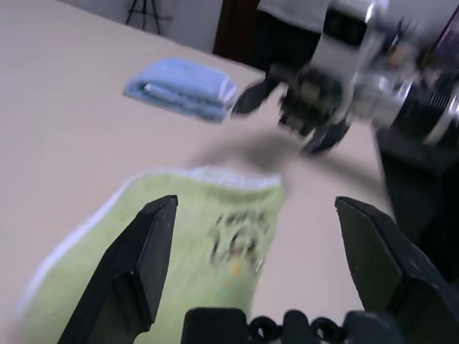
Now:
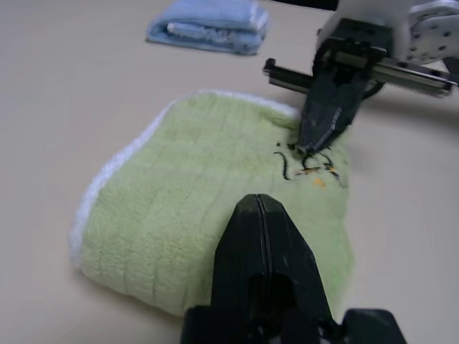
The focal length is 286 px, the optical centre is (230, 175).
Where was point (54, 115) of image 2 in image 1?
[20, 164]
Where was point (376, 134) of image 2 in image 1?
[305, 216]
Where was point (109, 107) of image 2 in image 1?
[75, 162]
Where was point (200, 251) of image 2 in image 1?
hidden
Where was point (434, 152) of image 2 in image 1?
hidden
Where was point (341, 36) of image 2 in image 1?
moved
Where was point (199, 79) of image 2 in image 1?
[164, 142]
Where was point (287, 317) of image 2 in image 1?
on the gripper
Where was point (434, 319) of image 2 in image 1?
out of view
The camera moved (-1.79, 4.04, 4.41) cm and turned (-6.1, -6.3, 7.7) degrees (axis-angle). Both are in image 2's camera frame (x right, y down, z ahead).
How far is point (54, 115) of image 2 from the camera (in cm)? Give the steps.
Same point in image 1: (20, 164)
Lens distortion: small
With the camera's turn undone = (20, 164) rotated by (6.1, 6.3, -7.7) degrees = (63, 160)
Shift in y = 160 - 115 = 45 px
Pixels from centre = 160 - 175 = -15 px
Depth = (focal length * move down - pixels from centre * move ahead) / shift = (286 * 4.04 - (-15) * 4.41) / 45 = (1155.44 - (-66.15)) / 45 = 1221.59 / 45 = 27.1 cm
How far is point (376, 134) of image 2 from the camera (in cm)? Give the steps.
Same point in image 1: (305, 216)
Lens distortion: small
With the camera's turn undone = (305, 216) rotated by (6.1, 6.3, -7.7) degrees = (342, 173)
Shift in y = 173 - 134 = 39 px
Pixels from centre = 173 - 175 = -2 px
Depth = (focal length * move down - pixels from centre * move ahead) / shift = (286 * 4.04 - (-2) * 4.41) / 39 = (1155.44 - (-8.82)) / 39 = 1164.26 / 39 = 29.9 cm
